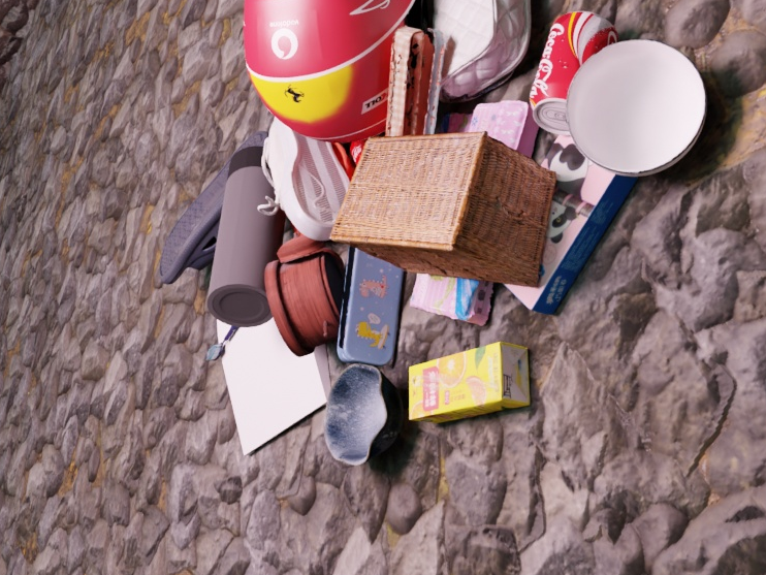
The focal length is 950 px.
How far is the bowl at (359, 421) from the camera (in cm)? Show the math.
Edges: (358, 363), (358, 465)
Physical size across the view ≈ 11.1 cm
Size in the image = 465 - 363 = 102 px
Distance from the camera = focal length × physical size / size in the image = 950 × 11.1 / 102 = 103.4 cm
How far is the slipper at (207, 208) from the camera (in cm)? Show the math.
Edges: (265, 132), (161, 284)
Physical size across the view ≈ 27.4 cm
Size in the image = √((265 - 161)² + (284 - 132)²) = 184 px
Distance from the camera = focal length × physical size / size in the image = 950 × 27.4 / 184 = 141.5 cm
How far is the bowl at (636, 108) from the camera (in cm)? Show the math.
Edges: (566, 108), (706, 108)
Physical size across the view ≈ 11.9 cm
Size in the image = 706 - 566 = 140 px
Distance from the camera = focal length × physical size / size in the image = 950 × 11.9 / 140 = 80.8 cm
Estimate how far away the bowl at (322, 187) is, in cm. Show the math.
Edges: (332, 142), (311, 238)
Physical size across the view ≈ 12.4 cm
Size in the image = √((332 - 311)² + (238 - 142)²) = 98 px
Distance from the camera = focal length × physical size / size in the image = 950 × 12.4 / 98 = 120.2 cm
